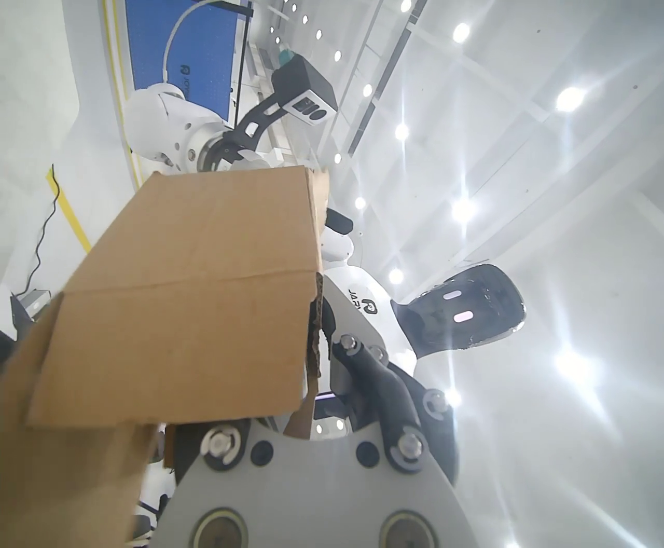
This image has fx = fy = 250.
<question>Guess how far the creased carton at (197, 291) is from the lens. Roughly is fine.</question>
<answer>Roughly 0.06 metres.</answer>
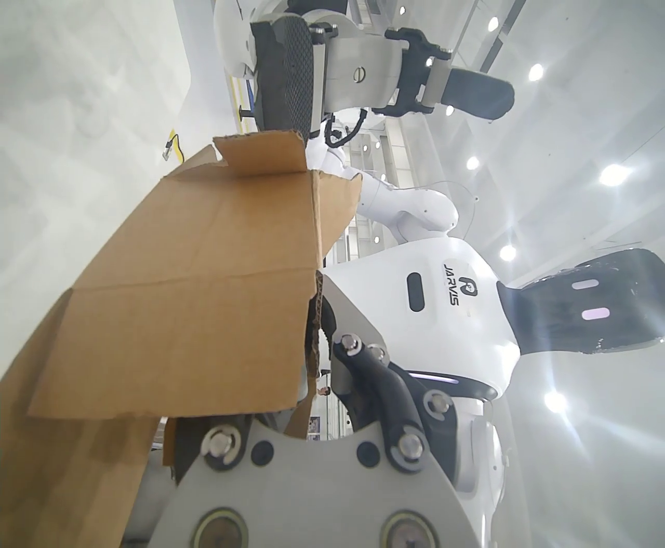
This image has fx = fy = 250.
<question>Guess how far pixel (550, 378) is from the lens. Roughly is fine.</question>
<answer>Roughly 3.41 metres.</answer>
